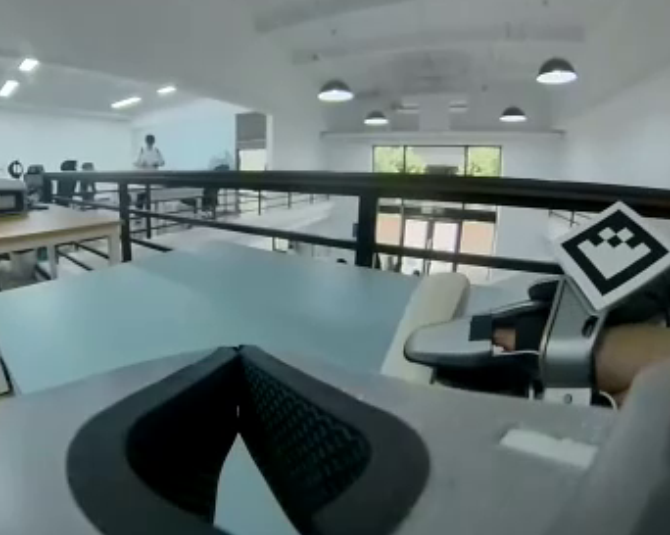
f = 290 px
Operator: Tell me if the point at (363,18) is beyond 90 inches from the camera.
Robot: Yep.
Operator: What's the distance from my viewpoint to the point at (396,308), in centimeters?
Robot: 70 centimeters, roughly.
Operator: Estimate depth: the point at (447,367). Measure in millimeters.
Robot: Maybe 217 millimeters.
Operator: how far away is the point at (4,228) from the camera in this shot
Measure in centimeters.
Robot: About 83 centimeters from the camera.
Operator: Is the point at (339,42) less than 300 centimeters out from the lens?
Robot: Nope.
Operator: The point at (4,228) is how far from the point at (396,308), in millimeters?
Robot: Just about 1665 millimeters.
